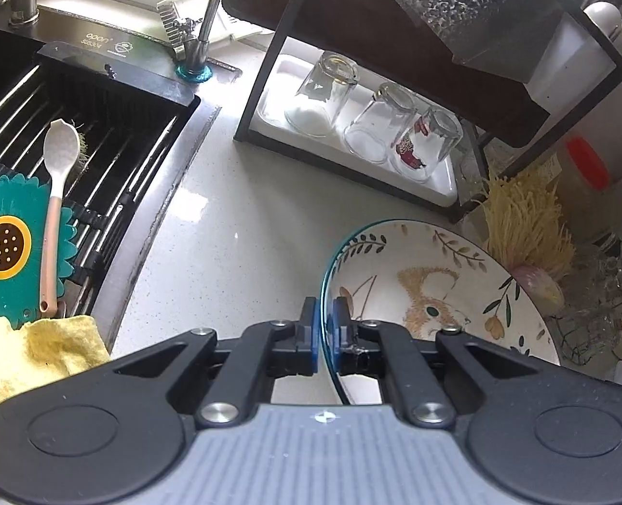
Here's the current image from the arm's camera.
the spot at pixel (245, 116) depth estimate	328 millimetres
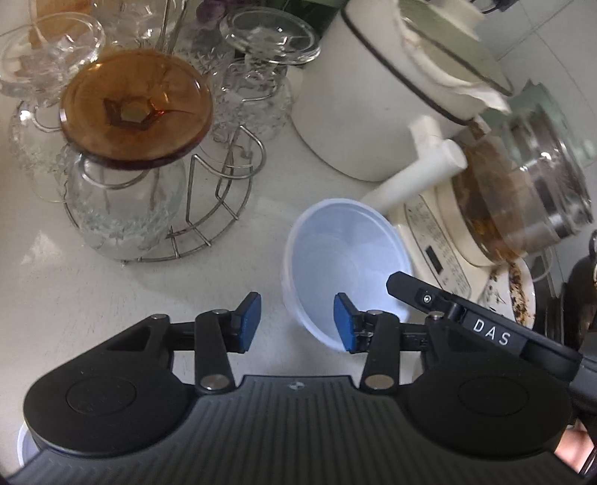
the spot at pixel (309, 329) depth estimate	172 millimetres
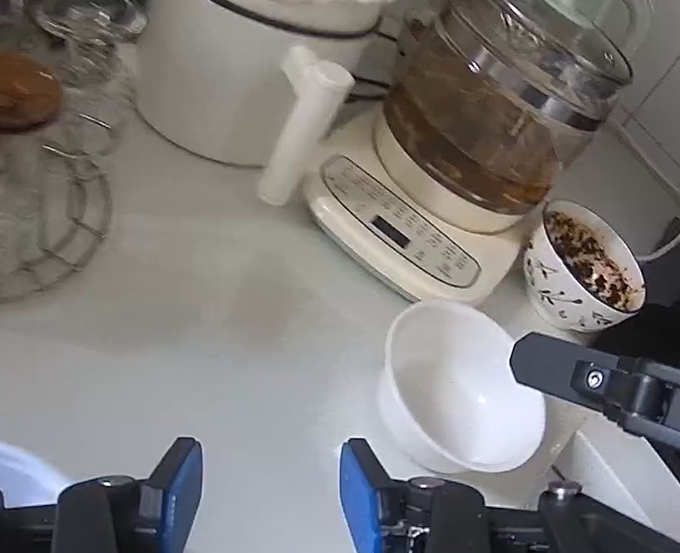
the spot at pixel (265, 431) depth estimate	347 millimetres
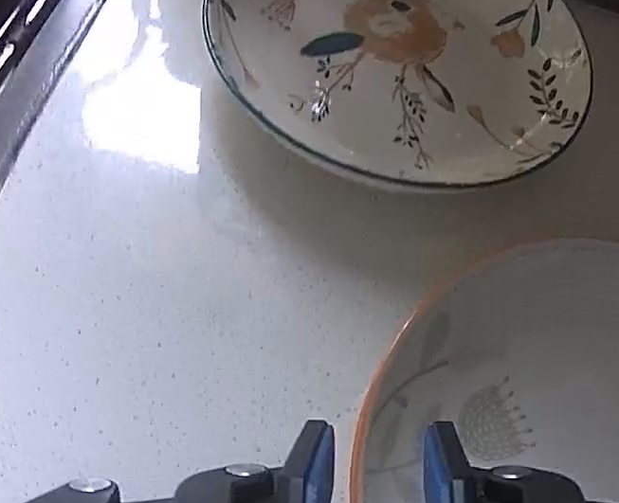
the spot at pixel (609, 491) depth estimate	240 millimetres
